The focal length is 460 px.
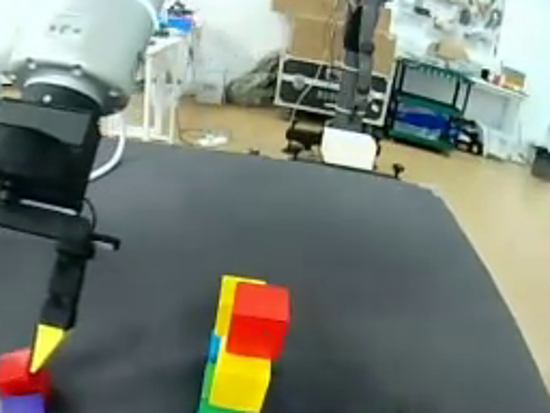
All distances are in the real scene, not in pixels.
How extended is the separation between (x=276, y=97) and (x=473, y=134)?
2.06 m

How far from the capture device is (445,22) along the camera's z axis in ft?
13.68

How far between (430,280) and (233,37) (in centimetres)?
404.8

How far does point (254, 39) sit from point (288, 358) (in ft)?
13.70

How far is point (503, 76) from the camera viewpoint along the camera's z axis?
14.236ft

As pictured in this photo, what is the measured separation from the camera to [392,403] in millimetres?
341

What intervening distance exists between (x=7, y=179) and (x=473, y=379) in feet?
1.36

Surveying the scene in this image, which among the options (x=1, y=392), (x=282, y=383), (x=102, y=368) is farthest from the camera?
(x=282, y=383)

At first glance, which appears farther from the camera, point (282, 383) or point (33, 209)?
point (282, 383)

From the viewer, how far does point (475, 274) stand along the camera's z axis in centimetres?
55.8

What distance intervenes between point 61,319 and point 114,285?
0.15 meters

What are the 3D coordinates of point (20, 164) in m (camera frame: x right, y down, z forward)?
(-0.134, -0.026, 0.216)

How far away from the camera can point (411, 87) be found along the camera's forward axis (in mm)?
4223

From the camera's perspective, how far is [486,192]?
3.33 m

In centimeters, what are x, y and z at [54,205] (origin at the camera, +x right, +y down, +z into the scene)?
(-14.5, -0.4, 27.8)

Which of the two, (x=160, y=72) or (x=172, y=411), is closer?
(x=172, y=411)

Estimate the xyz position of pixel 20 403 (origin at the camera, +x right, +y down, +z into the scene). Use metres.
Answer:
(-0.162, 0.124, 0.238)

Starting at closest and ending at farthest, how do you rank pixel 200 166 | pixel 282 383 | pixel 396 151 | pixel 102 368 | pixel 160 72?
pixel 102 368 → pixel 282 383 → pixel 200 166 → pixel 160 72 → pixel 396 151

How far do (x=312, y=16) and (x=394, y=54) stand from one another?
792 millimetres

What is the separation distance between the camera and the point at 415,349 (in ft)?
1.34

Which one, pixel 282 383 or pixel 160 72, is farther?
pixel 160 72

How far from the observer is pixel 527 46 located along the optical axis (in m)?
4.21

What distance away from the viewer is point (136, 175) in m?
0.65
